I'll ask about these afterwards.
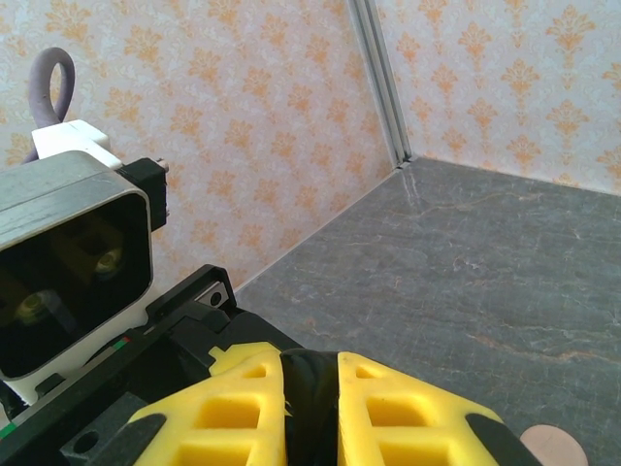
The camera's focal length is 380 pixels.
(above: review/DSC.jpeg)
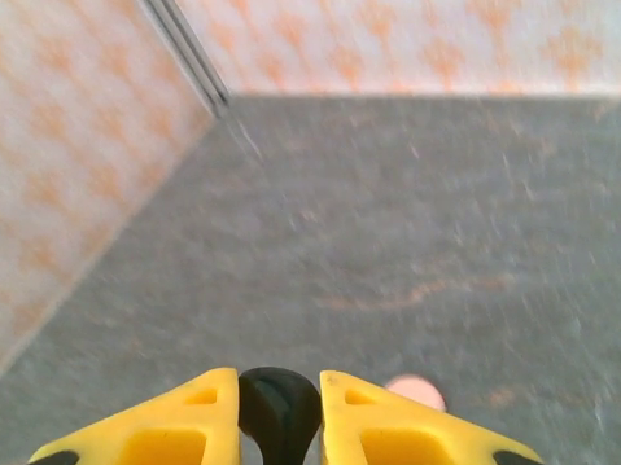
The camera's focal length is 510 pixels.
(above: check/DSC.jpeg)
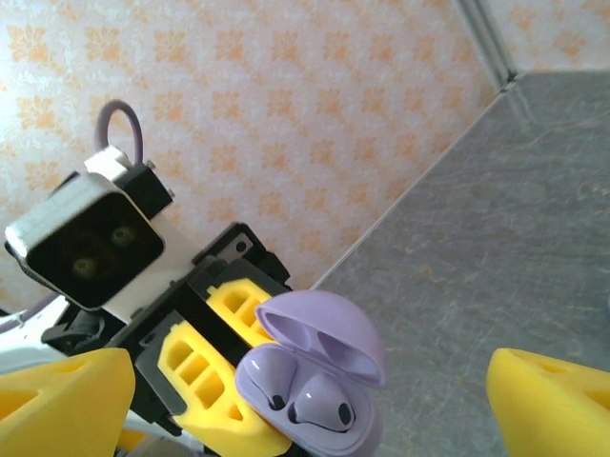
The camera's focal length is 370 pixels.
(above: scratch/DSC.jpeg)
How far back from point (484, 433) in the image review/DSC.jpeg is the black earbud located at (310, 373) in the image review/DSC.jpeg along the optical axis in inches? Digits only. 1.1
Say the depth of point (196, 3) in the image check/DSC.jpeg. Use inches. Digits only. 30.0
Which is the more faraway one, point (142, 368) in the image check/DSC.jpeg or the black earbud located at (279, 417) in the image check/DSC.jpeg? point (142, 368) in the image check/DSC.jpeg
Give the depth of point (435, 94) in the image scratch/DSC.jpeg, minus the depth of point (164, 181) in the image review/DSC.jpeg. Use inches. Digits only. 25.8
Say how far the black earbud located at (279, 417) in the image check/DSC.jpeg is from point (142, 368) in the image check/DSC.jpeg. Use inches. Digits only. 19.3
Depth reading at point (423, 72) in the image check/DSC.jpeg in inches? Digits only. 25.6
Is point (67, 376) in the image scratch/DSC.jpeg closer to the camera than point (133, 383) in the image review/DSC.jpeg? yes
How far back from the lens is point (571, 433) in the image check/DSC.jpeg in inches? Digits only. 13.8
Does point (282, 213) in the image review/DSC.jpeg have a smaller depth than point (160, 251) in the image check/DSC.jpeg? no
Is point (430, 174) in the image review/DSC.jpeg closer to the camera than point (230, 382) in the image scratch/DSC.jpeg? no
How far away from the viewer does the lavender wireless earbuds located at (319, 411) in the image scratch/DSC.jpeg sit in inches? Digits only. 4.0
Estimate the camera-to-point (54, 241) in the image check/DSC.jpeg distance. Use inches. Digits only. 28.7
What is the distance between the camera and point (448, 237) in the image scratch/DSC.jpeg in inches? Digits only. 23.1
